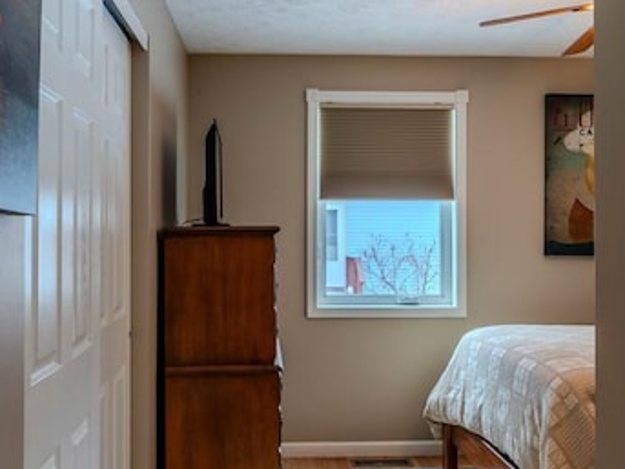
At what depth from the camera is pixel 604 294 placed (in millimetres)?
1183

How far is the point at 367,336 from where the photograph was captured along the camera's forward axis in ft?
13.7

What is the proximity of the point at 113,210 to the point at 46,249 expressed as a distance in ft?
2.62

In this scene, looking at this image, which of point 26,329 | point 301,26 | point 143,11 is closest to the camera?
point 26,329

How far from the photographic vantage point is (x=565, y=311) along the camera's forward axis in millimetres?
4288

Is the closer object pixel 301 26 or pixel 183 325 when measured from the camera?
pixel 183 325

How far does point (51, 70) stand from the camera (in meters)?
1.49

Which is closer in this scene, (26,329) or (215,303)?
(26,329)

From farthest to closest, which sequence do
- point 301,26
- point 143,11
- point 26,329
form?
1. point 301,26
2. point 143,11
3. point 26,329

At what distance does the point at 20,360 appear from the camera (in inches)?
47.9

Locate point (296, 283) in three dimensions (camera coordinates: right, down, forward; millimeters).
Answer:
(-110, 323, 4171)

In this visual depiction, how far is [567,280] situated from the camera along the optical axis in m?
4.30

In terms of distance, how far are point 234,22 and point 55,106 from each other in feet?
7.56

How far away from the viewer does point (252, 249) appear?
111 inches

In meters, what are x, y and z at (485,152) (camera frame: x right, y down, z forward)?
(1.13, -0.53, 4.29)

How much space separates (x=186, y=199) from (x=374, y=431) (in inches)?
75.2

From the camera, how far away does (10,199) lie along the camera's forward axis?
1.12 m

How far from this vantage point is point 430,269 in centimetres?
430

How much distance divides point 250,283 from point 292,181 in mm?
1501

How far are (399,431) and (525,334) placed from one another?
125 cm

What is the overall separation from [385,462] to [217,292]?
1.85 m

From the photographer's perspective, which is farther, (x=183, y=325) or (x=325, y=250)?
(x=325, y=250)

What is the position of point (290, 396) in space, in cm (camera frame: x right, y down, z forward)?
(-14, 106, 412)
